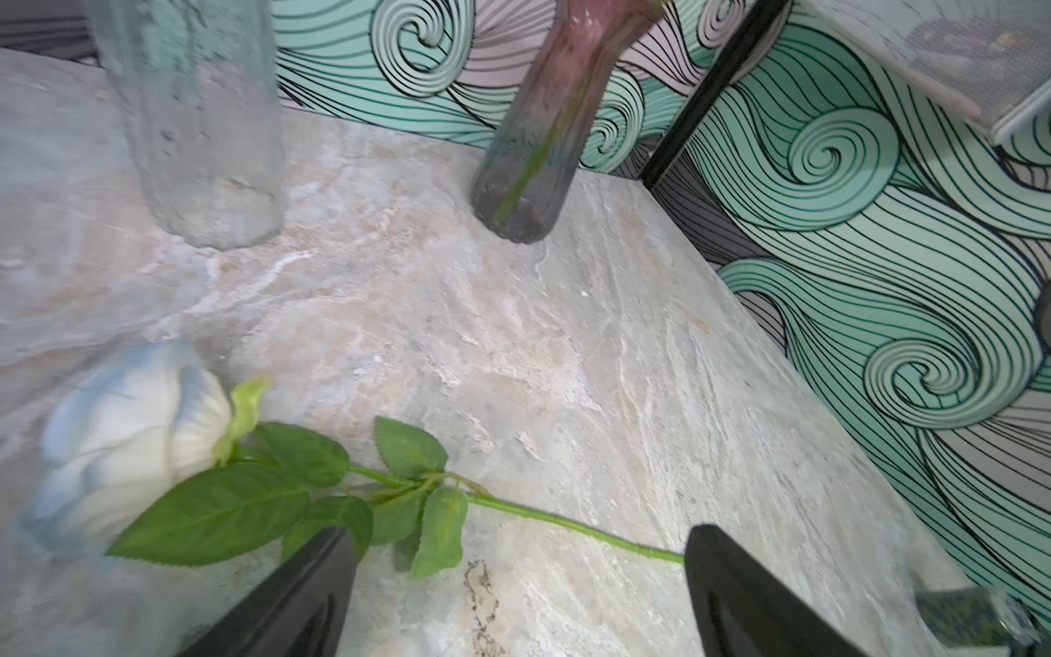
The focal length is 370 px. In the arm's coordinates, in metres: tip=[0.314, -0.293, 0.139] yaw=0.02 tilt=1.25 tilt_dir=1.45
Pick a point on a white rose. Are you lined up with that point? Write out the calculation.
White rose: pixel (133, 432)
Going straight down, the gripper lands at: (413, 620)
Gap right in the picture ~ -0.121 m
Gap up in the picture ~ 0.038 m
Picture right, in the arm's axes = (cos(yaw), sin(yaw)) = (cos(0.02), sin(0.02)) = (1.000, 0.020)
Picture up, in the arm's axes = (-sin(yaw), cos(yaw)) = (-0.020, 1.000)
Move = gap right * picture right + gap up * picture up = -0.121 * (1.000, 0.020) + 0.038 * (-0.020, 1.000) = (-0.122, 0.036) m
Target = tip + move = (0.314, -0.293) + (-0.122, 0.036) = (0.192, -0.257) m
Distance to move = sqrt((-0.122)**2 + 0.036**2) = 0.127 m
Lined up (within 0.02 m)? 0.127 >= 0.02, so no
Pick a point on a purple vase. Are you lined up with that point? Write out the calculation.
Purple vase: pixel (523, 179)
Going straight down, the gripper lands at: (413, 620)
Gap right in the picture ~ 0.031 m
Gap up in the picture ~ 0.332 m
Picture right, in the arm's axes = (cos(yaw), sin(yaw)) = (cos(0.02), sin(0.02)) = (1.000, 0.020)
Picture up, in the arm's axes = (-sin(yaw), cos(yaw)) = (-0.020, 1.000)
Move = gap right * picture right + gap up * picture up = 0.031 * (1.000, 0.020) + 0.332 * (-0.020, 1.000) = (0.024, 0.333) m
Target = tip + move = (0.314, -0.293) + (0.024, 0.333) = (0.338, 0.040) m
Distance to move = sqrt(0.024**2 + 0.333**2) = 0.334 m
Lined up (within 0.02 m)? 0.334 >= 0.02, so no
